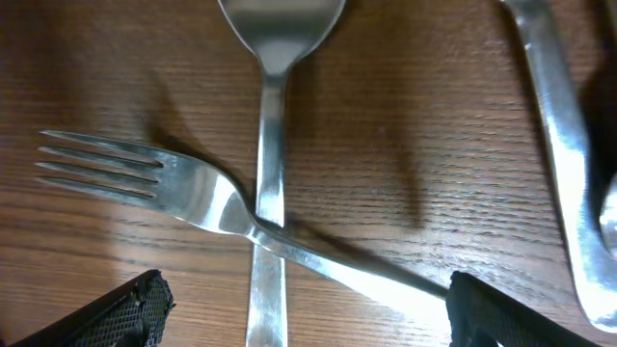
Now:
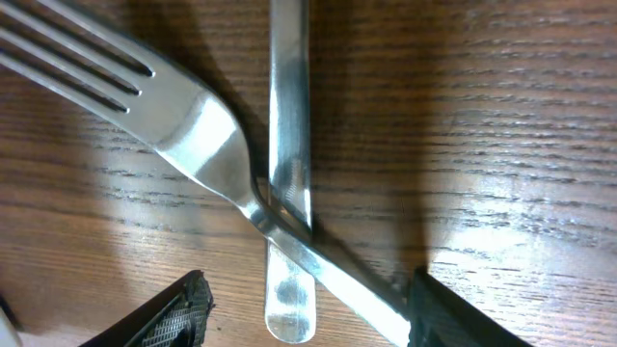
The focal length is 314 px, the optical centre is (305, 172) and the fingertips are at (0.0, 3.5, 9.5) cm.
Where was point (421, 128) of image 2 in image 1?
[357, 195]
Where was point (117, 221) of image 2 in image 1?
[127, 262]
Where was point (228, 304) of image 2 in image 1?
[215, 332]
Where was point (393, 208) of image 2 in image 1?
[343, 250]
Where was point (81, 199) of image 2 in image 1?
[100, 243]
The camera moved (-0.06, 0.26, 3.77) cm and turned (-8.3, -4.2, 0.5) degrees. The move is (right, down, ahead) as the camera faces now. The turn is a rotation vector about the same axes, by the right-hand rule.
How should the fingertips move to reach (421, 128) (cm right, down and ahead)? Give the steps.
In image 1: (357, 195)
Lens distortion: small
With the camera's turn undone = (357, 195) rotated by (8.3, 4.2, -0.5) degrees = (381, 149)
Disparity in x = 381 - 421 = -40 px
Pixels from centre = 381 - 305 = 76 px
Depth = (focal length × move right - pixels from centre × move ahead) / disparity = (314 × (-0.06) - 76 × 3.77) / (-40) = (-18.84 - 286.52) / (-40) = -305.36 / (-40) = 7.6 cm
Right of the camera = (x - centre x) × depth / focal length = (421 - 305) × 7.6 / 314 = 2.8 cm
Down from the camera = (y - centre y) × depth / focal length = (128 - 172) × 7.6 / 314 = -1.1 cm
From the fingertips = (right, down, depth) - fingertips = (2.8, -1.1, 7.6) - (0.0, 3.5, 9.5) = (2.8, -4.6, -1.9) cm
Would closing now pinch that exact spot? no
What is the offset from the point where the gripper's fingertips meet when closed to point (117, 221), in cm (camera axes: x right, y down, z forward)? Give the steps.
In image 1: (127, 262)
Lens distortion: small
With the camera's turn undone = (127, 262) rotated by (8.3, 4.2, -0.5) degrees = (161, 213)
Disparity in x = 161 - 117 = 44 px
Pixels from centre = 161 - 305 = -144 px
Depth = (focal length × move right - pixels from centre × move ahead) / disparity = (314 × (-0.06) - (-144) × 3.77) / 44 = (-18.84 - (-542.88)) / 44 = 524.04 / 44 = 11.9 cm
Right of the camera = (x - centre x) × depth / focal length = (117 - 305) × 11.9 / 314 = -7.1 cm
Down from the camera = (y - centre y) × depth / focal length = (221 - 172) × 11.9 / 314 = 1.9 cm
From the fingertips = (right, down, depth) - fingertips = (-7.1, 1.9, 11.9) - (0.0, 3.5, 9.5) = (-7.1, -1.6, 2.4) cm
Would closing now pinch that exact spot? no
